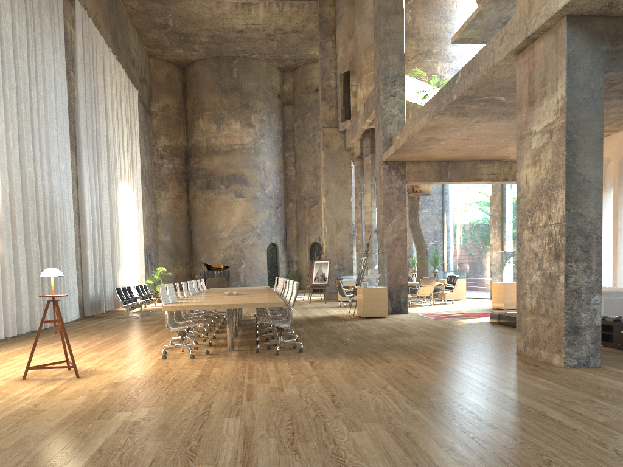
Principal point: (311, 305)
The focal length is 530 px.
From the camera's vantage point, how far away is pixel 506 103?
886 centimetres

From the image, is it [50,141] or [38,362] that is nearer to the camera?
[38,362]

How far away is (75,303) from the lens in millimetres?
13603

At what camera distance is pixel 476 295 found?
32390mm

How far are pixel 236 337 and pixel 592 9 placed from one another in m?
6.94

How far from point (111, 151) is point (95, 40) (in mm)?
3278

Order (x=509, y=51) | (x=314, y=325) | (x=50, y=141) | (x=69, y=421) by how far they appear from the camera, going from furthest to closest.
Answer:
1. (x=50, y=141)
2. (x=314, y=325)
3. (x=509, y=51)
4. (x=69, y=421)

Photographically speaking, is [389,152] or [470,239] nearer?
[389,152]

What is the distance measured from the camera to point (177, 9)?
21.1 meters

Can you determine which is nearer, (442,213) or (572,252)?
(572,252)

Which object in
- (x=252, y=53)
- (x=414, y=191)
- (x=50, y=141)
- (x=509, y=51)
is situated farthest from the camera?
(x=252, y=53)

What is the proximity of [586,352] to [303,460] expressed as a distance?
4.18 meters

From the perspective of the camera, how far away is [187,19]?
72.0 feet

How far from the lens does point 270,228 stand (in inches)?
1065

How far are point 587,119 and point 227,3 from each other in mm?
18769

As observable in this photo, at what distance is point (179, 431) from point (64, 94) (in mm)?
12180

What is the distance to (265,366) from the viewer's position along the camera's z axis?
6.65 meters

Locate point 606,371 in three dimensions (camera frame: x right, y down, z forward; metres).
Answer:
(3.21, 0.71, 5.82)

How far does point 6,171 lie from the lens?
992 centimetres

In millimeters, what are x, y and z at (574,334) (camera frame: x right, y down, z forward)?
(2955, 326, 6003)

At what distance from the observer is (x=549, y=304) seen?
6.27 meters

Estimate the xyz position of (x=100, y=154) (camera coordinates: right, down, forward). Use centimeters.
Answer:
(-641, -461, 1626)

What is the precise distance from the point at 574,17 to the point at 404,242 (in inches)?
313
